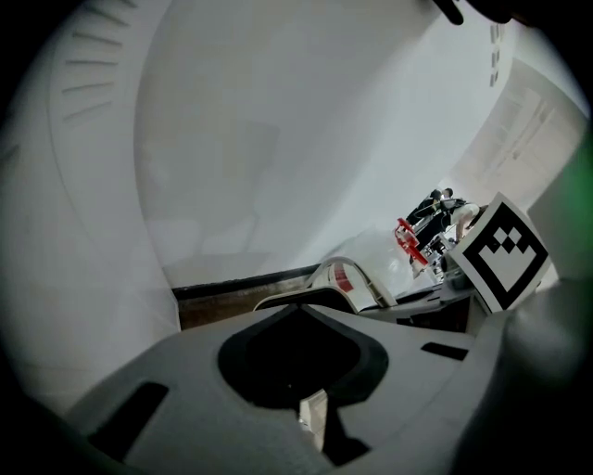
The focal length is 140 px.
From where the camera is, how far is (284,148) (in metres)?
0.19

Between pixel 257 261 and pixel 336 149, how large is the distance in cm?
36.0

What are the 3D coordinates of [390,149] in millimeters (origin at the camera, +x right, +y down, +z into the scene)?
(228, -210, 267)

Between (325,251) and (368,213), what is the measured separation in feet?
0.80

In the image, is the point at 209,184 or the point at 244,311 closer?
the point at 209,184

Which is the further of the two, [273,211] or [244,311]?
[244,311]

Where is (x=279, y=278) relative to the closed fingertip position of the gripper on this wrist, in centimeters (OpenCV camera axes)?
(-8.2, 13.6, 50.6)

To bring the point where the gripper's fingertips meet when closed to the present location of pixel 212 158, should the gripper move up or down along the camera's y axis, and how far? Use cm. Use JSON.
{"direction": "up", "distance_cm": 15.4}

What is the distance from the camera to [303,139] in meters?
0.18

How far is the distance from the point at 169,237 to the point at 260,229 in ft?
0.61

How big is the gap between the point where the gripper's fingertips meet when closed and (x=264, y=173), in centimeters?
19.0

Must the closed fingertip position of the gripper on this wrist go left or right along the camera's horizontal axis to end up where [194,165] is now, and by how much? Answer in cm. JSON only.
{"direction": "left", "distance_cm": 13.7}

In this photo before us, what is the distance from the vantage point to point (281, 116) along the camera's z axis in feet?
0.48

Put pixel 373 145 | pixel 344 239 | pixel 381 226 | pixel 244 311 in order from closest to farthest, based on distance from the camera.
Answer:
pixel 373 145, pixel 244 311, pixel 344 239, pixel 381 226

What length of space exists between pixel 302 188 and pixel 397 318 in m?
0.25

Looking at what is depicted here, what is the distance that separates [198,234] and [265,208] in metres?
0.14

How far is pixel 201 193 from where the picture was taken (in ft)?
0.59

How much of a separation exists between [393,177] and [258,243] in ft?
1.48

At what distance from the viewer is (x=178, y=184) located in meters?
0.15

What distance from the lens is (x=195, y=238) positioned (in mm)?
239

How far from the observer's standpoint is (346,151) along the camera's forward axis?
0.23 m

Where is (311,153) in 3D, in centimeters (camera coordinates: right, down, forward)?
(2.7, -13.8, 21.2)

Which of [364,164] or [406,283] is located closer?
[364,164]

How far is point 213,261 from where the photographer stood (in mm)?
321

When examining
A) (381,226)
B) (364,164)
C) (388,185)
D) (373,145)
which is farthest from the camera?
(381,226)

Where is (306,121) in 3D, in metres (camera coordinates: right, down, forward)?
(0.015, -0.162, 0.163)

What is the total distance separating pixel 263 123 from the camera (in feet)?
0.48
